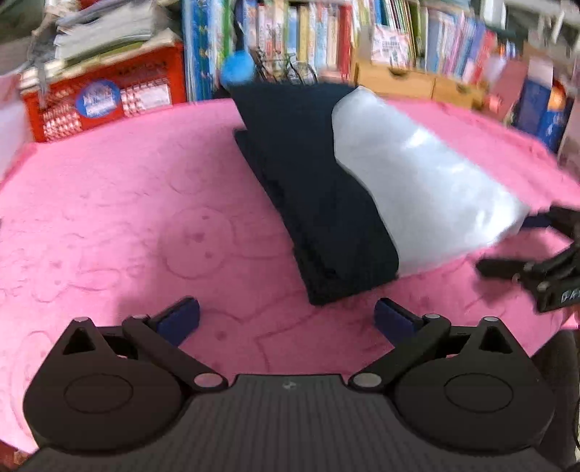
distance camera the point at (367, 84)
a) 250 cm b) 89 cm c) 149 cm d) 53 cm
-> d) 53 cm
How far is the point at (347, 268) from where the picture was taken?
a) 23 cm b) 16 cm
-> b) 16 cm
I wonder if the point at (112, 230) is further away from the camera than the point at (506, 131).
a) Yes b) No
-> b) No
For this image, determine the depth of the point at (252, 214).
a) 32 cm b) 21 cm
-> b) 21 cm
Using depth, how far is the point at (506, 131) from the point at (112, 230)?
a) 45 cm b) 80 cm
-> b) 80 cm
